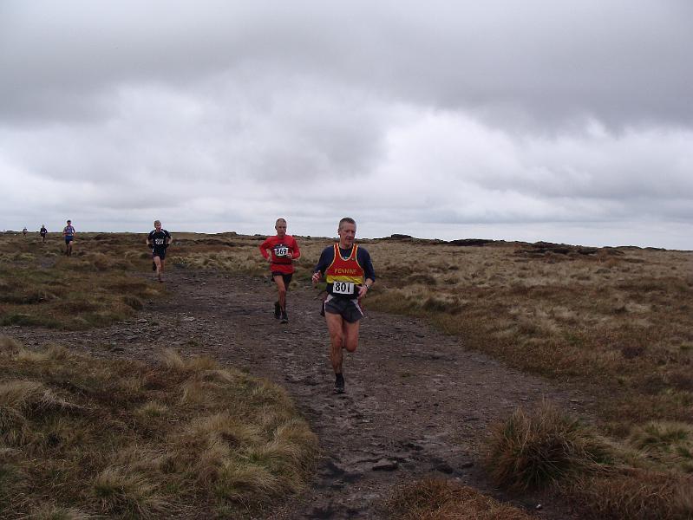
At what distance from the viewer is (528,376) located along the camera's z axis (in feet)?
30.1

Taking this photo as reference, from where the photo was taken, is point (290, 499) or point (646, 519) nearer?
point (646, 519)

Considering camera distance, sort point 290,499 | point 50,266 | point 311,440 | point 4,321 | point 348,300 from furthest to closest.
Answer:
1. point 50,266
2. point 4,321
3. point 348,300
4. point 311,440
5. point 290,499

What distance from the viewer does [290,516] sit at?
4.13 m

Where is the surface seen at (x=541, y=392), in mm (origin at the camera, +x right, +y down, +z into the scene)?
(3074, 2083, 8203)

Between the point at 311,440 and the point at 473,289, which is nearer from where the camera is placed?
the point at 311,440

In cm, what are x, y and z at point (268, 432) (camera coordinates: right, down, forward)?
(-83, 182, 551)

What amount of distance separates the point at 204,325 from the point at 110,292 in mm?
4567

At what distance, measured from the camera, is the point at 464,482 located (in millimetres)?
4820

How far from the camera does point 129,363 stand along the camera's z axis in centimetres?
744

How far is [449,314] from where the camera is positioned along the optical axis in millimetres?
15109

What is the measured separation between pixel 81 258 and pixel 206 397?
77.6 feet

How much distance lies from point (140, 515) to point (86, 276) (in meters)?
17.8

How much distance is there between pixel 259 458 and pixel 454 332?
8860 mm

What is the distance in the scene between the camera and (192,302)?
16281 mm

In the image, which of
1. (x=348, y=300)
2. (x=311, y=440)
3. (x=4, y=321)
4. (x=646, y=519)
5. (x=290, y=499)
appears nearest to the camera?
(x=646, y=519)

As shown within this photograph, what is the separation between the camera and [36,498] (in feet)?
11.6

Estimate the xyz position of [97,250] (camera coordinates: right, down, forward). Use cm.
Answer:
(-1860, -68, 3891)

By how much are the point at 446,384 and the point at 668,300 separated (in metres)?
12.0

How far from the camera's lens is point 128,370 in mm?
7004

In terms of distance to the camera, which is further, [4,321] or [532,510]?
[4,321]

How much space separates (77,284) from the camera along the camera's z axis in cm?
1636

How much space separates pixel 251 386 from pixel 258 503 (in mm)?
3141
